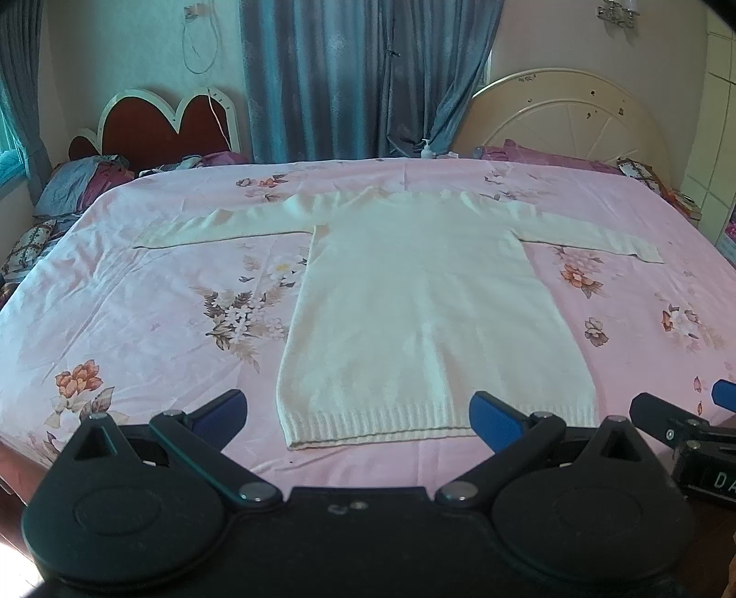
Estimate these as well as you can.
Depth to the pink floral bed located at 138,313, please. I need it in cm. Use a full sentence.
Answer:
In this image, the depth of the pink floral bed located at 138,313 is roughly 45 cm.
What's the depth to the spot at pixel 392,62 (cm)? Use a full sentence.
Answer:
Relative to the camera, the spot at pixel 392,62 sits at a depth of 146 cm.
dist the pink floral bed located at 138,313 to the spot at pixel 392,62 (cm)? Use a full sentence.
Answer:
The pink floral bed located at 138,313 and the spot at pixel 392,62 are 175 cm apart.
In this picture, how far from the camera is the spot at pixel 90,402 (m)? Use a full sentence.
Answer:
From where the picture was taken, the spot at pixel 90,402 is about 0.32 m away.
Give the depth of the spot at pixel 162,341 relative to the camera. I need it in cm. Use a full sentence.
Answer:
The spot at pixel 162,341 appears at a camera distance of 41 cm.
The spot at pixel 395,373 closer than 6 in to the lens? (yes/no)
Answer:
no
